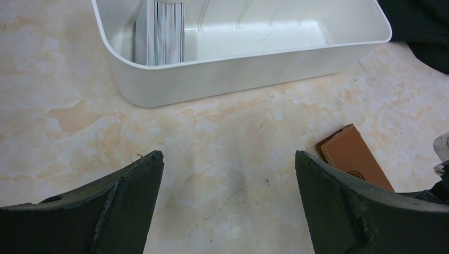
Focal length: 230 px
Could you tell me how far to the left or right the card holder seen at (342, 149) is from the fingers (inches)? Right 5.5 inches
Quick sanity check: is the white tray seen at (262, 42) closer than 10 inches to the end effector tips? Yep
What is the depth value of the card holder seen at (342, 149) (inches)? Around 11.1 inches
